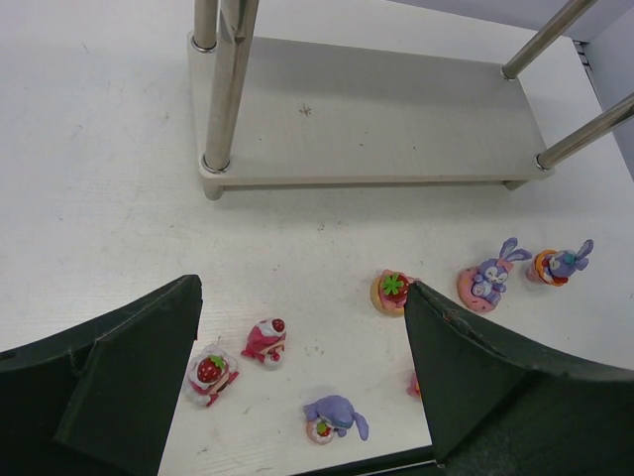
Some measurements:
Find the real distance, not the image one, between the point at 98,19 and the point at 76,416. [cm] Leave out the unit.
57.9

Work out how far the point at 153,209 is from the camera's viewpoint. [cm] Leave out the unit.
43.4

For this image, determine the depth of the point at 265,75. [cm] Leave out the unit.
46.3

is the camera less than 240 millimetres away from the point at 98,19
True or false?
False

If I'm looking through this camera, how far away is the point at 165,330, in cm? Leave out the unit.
11.6

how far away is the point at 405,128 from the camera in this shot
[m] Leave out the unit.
0.501

